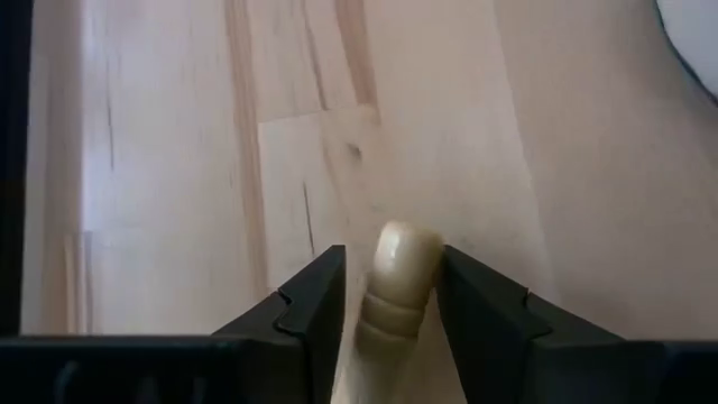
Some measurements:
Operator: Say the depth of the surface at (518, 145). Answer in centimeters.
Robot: 10.9 centimeters
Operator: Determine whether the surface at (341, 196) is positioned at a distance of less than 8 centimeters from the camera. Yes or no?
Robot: no
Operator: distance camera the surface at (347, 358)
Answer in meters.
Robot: 0.100 meters
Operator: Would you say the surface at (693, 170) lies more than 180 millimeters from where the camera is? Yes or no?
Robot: no
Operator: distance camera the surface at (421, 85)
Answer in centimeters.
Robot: 11.8 centimeters
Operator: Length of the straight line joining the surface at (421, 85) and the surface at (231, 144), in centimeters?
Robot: 6.7 centimeters
